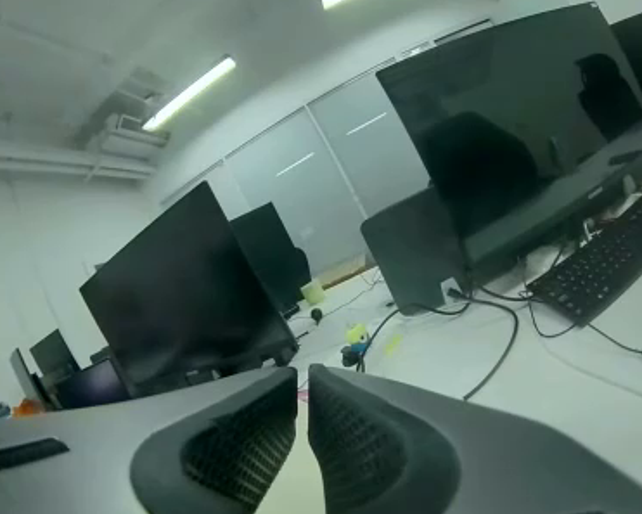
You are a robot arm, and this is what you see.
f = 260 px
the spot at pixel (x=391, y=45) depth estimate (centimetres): 263.9
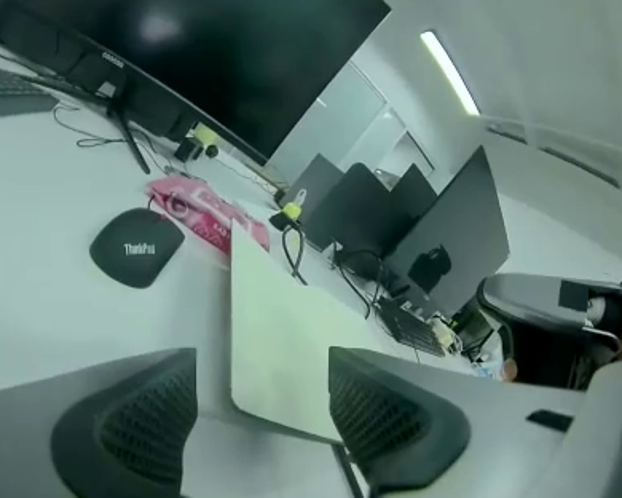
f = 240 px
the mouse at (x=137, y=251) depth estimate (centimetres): 13.4
